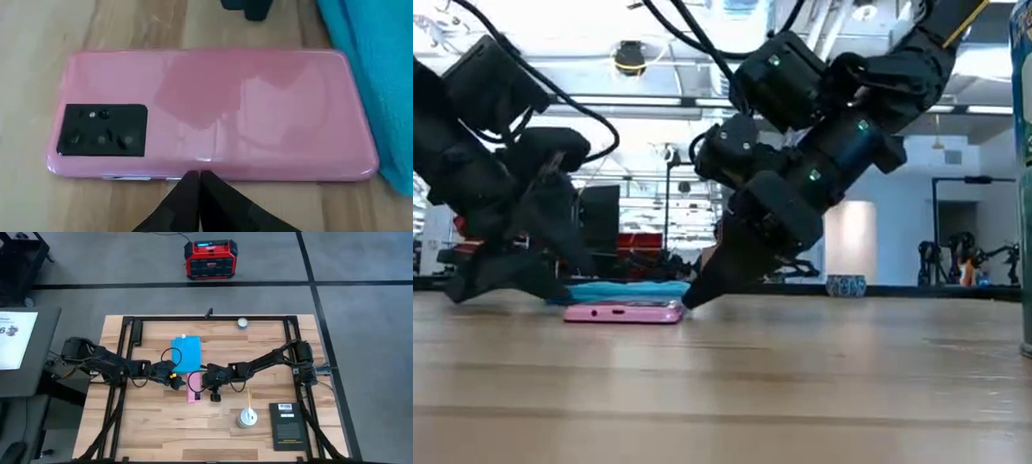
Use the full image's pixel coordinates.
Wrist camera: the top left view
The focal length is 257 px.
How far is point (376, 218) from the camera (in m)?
0.11
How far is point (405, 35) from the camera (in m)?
0.13
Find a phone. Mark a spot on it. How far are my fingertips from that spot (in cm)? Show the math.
Where the fingertips would meet: at (201, 183), depth ≈ 10.9 cm
Phone: at (213, 114), depth ≈ 12.3 cm
Ahead = object depth − fingertip depth = 12.3 − 10.9 = 1.4 cm
Right of the fingertips ≈ 0.7 cm
Down from the fingertips ≈ -3.0 cm
Distance = √(ahead² + right² + down²) = √(1.4² + 0.7² + (-3.0)²) = 3.4 cm
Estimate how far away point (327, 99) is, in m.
0.12
